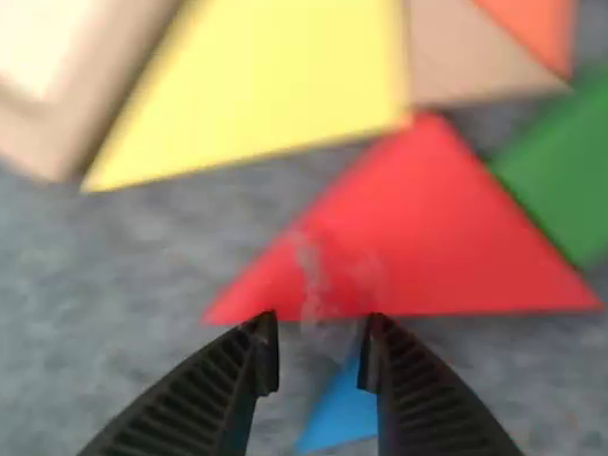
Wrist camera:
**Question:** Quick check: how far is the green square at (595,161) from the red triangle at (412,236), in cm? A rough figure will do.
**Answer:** 4

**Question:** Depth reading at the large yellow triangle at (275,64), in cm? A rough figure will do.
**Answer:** 11

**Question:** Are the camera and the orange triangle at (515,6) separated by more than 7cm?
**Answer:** yes

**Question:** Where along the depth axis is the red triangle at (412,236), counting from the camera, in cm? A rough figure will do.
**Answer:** 12

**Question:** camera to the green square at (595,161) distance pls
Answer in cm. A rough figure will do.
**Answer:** 11

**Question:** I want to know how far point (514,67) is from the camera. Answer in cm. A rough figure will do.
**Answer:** 11

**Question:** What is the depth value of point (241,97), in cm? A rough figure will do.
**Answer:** 11

